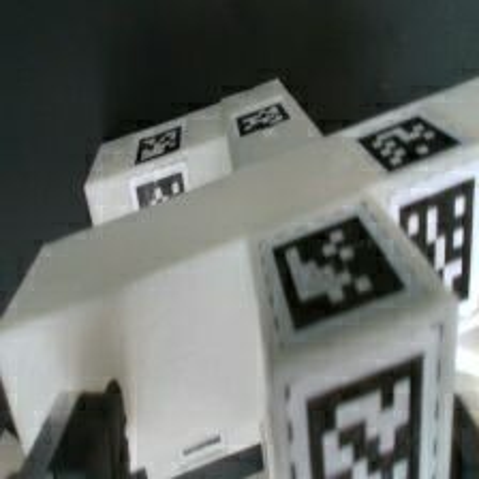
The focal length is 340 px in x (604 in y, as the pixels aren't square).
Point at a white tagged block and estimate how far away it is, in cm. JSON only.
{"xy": [264, 122], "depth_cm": 13.8}
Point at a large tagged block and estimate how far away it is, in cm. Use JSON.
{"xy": [360, 332], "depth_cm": 5.5}
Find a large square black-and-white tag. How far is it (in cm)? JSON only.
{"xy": [413, 140], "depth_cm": 9.5}
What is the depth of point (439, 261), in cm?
9.0
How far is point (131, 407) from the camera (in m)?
0.09
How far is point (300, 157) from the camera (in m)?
0.10
